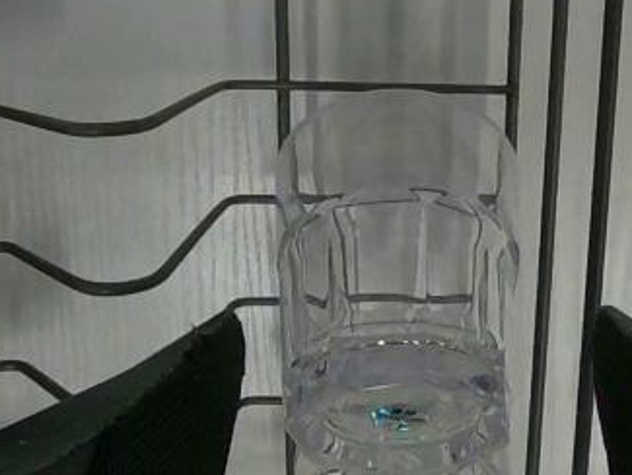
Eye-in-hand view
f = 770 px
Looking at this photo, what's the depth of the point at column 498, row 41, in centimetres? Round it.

Close to 22 cm.

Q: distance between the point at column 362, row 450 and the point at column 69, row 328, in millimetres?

I get 129 mm.

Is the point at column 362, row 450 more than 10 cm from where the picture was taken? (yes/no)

Yes.

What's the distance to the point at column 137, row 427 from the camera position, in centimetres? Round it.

Close to 10 cm.

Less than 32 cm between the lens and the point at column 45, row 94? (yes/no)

Yes.

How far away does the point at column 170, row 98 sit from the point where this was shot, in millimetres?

It's about 231 mm away.

